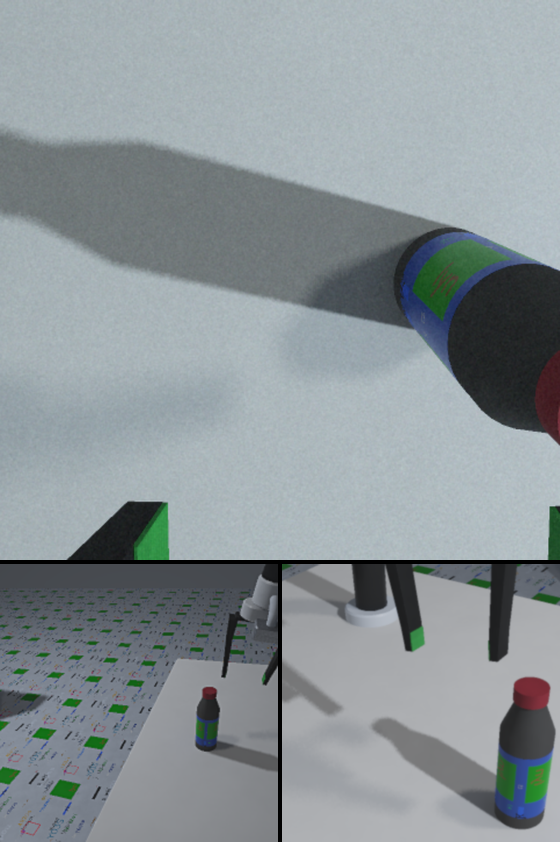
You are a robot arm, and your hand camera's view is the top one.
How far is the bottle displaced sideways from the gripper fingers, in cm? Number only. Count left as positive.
-4.5
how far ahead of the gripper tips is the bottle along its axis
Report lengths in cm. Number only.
4.8
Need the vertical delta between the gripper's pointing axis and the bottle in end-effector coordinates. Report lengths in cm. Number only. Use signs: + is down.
-3.0
